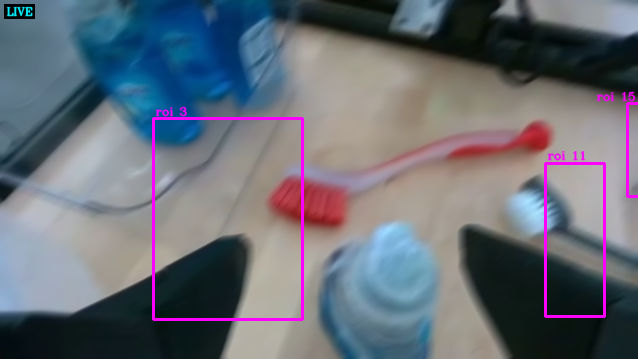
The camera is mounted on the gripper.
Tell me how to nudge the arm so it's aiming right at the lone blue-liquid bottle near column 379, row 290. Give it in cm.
Lining up the fingers on the lone blue-liquid bottle near column 379, row 290 means moving them 0.8 centimeters right and 1.0 centimeters down.
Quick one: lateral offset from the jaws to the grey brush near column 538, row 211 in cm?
The lateral offset of the grey brush near column 538, row 211 from the gripper fingertips is 15.8 centimeters right.
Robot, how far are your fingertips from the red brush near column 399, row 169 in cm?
The gap between the jaw tips and the red brush near column 399, row 169 is about 20.2 centimeters.
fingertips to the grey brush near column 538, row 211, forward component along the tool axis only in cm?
Looking down the gripper's axis, the fingertips are behind the grey brush near column 538, row 211 by 13.0 centimeters.
